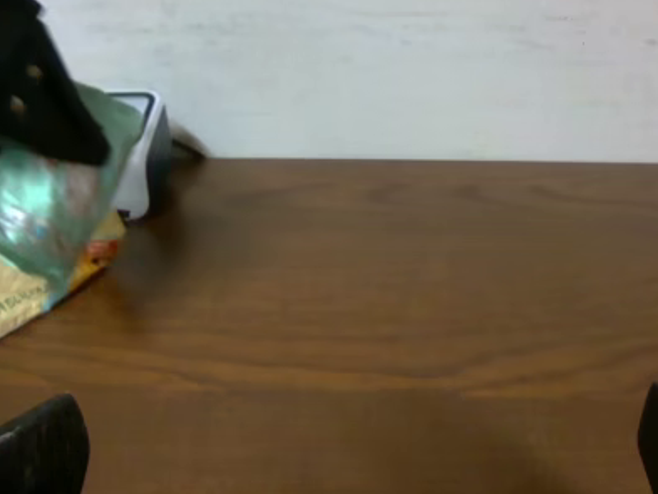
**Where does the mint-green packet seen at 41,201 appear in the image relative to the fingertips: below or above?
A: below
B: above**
B

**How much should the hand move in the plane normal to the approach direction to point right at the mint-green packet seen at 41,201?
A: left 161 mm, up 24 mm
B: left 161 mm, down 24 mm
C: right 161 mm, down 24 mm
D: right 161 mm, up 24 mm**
B

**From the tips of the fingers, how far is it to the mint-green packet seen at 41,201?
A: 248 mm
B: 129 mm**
A

